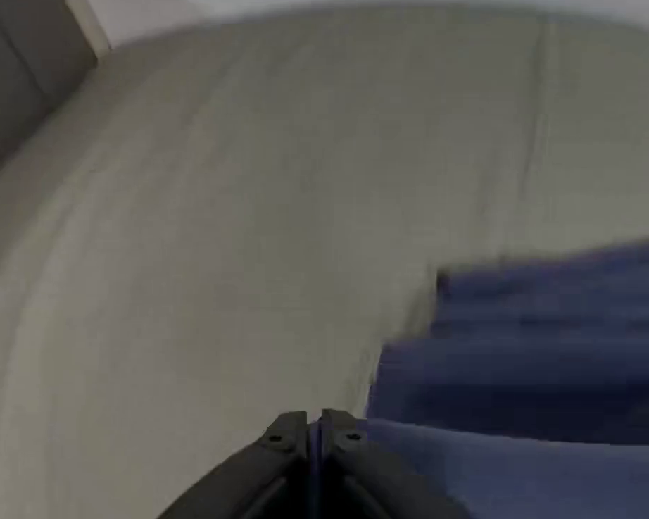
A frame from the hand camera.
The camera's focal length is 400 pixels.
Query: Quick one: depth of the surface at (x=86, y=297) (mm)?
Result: 255 mm
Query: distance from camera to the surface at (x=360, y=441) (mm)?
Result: 88 mm
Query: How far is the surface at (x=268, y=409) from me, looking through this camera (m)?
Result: 0.19 m
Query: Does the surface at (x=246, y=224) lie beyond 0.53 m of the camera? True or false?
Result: false
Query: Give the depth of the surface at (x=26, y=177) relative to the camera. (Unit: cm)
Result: 38 cm
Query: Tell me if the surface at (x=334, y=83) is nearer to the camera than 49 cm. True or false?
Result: true
